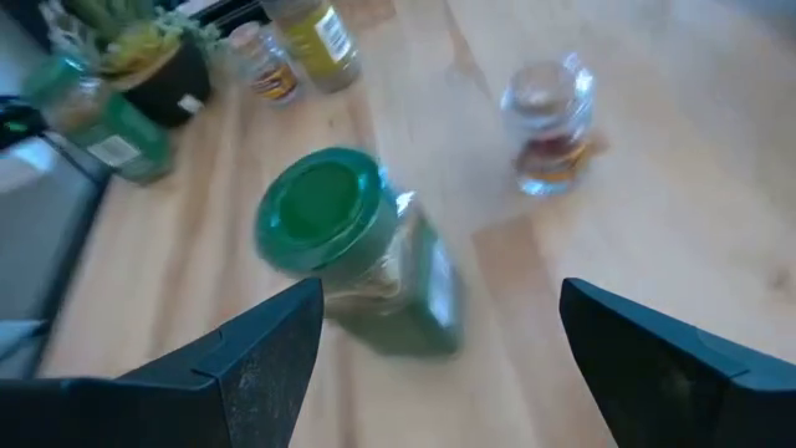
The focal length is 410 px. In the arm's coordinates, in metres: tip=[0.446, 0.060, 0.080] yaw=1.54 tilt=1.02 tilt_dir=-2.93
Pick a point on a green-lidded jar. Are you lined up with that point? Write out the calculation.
Green-lidded jar: pixel (343, 232)
Spot straight below the gripper: (501, 378)
Gap right in the image ≈ -0.023 m
Gap up in the image ≈ 0.015 m
Image right, in the arm's axes = (cos(yaw), sin(yaw)) = (cos(1.54), sin(1.54)) = (0.031, 1.000)
Image up, in the arm's axes = (-sin(yaw), cos(yaw)) = (-1.000, 0.031)
Move = gap right × image right + gap up × image up = -0.023 × (0.031, 1.000) + 0.015 × (-1.000, 0.031) = (-0.016, -0.023) m
Target = tip + move = (0.446, 0.060) + (-0.016, -0.023) = (0.430, 0.037) m
Length of the move = √((-0.016)² + (-0.023)²) = 0.028 m
Lined up (within 0.02 m)? 0.028 ≥ 0.02, so no
